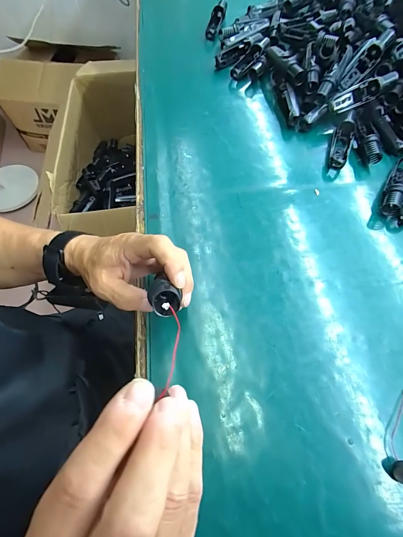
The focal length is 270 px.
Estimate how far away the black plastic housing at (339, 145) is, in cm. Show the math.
Opposite edges: (346, 120), (335, 170)
True size ≈ 8.6 cm
Size in pixels = √((346 − 335)² + (170 − 120)²) = 51 px
Depth = focal length × true size / size in pixels = 270 × 8.6 / 51 = 45.5 cm
